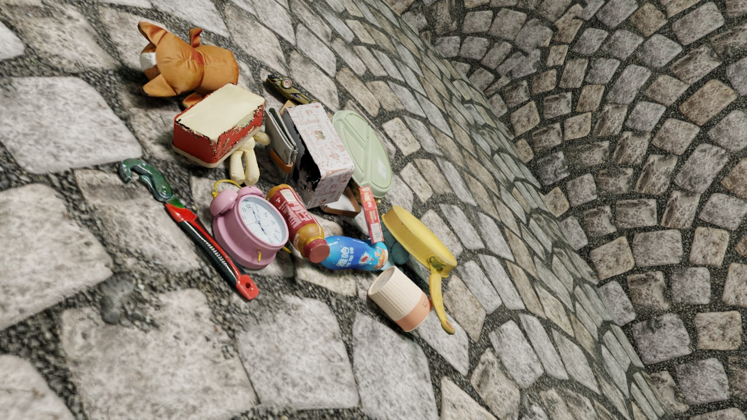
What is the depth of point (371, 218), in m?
1.084
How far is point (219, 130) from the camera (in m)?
0.872
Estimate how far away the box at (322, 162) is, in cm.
111.7
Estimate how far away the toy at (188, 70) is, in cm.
93.8
